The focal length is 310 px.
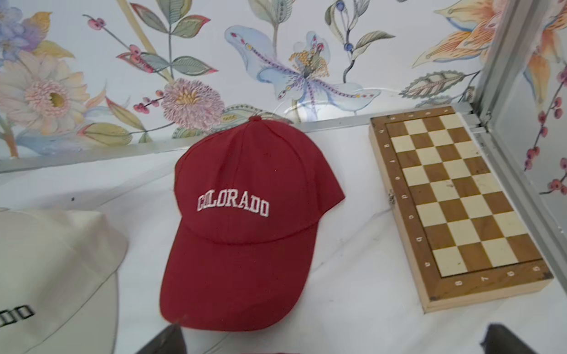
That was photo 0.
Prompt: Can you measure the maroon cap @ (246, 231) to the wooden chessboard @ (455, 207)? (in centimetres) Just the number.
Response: 22.5

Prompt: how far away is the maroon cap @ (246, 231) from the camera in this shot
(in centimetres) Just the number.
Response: 32.4

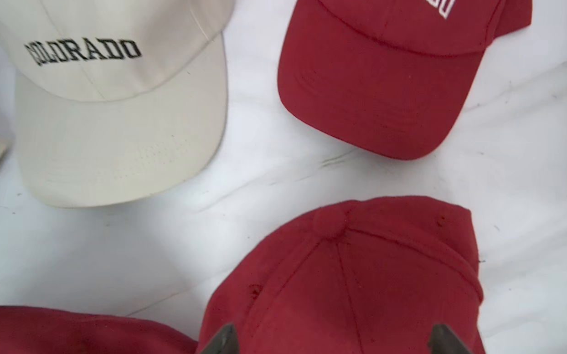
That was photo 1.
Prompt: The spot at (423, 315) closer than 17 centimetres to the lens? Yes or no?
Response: Yes

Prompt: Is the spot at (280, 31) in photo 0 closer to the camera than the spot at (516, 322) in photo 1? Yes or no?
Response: No

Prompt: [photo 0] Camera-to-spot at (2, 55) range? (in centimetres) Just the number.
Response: 44.8

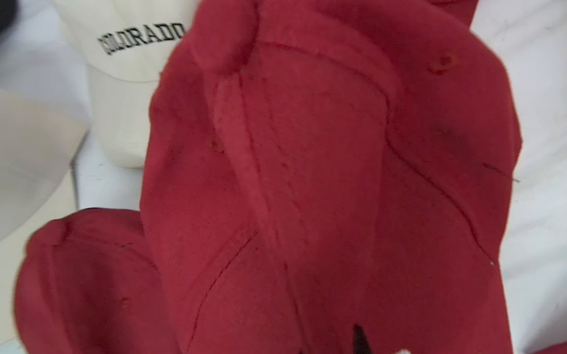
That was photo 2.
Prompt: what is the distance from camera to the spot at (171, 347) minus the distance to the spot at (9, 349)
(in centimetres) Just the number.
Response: -10.1

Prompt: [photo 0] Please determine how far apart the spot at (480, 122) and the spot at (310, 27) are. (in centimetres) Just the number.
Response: 30.8

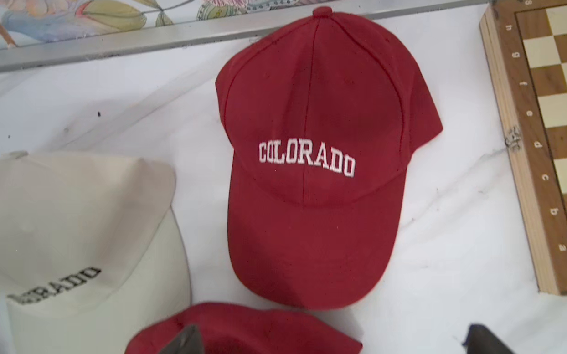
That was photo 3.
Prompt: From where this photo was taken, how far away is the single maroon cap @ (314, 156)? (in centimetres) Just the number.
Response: 22.8

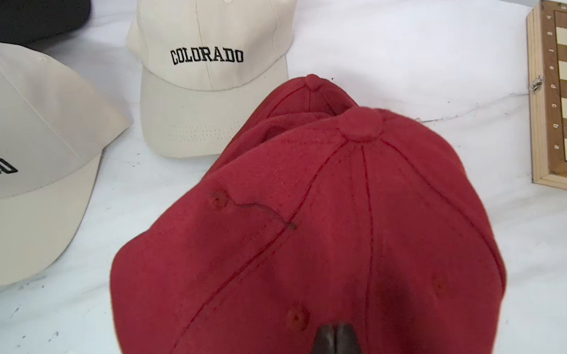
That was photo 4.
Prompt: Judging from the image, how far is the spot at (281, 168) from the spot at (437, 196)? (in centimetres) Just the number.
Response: 6.0

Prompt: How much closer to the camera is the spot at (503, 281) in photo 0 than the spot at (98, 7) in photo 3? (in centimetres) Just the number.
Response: 12.3

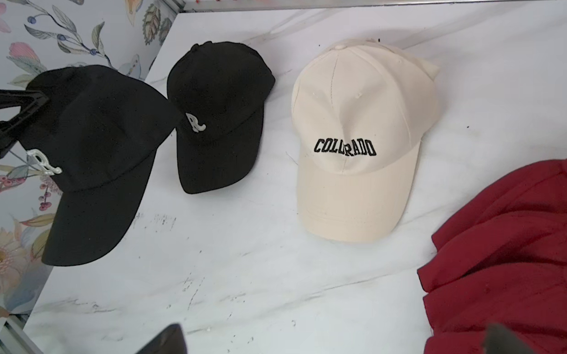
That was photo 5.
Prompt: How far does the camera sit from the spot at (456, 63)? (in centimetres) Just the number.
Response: 38.5

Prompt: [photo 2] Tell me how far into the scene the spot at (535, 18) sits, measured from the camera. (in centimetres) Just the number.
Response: 24.8

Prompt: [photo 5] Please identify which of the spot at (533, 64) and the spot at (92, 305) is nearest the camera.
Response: spot at (533, 64)

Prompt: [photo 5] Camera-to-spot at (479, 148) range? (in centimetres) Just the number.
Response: 33.8

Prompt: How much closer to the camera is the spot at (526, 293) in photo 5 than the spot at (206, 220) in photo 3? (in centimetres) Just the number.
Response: 11.8

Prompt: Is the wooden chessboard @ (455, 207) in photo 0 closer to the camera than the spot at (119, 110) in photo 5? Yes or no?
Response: Yes

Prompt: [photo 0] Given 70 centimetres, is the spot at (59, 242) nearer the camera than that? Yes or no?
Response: Yes

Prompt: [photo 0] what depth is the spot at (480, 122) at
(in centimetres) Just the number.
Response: 45.6

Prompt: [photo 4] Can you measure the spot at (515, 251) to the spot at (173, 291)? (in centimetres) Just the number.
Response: 35.0

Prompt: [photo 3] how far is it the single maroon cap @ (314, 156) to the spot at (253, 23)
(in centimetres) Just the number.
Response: 20.6

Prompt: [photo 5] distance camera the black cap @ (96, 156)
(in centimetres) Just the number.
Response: 38.3

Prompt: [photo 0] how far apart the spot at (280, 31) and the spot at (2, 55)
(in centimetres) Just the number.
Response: 35.0

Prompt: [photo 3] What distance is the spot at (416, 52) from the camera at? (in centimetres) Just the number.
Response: 28.7

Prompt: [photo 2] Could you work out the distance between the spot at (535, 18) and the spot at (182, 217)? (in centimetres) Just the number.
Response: 33.5

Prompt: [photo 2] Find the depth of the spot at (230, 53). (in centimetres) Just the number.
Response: 9.5

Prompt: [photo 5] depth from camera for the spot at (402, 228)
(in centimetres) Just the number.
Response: 36.0

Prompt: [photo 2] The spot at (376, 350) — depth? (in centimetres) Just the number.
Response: 7.8

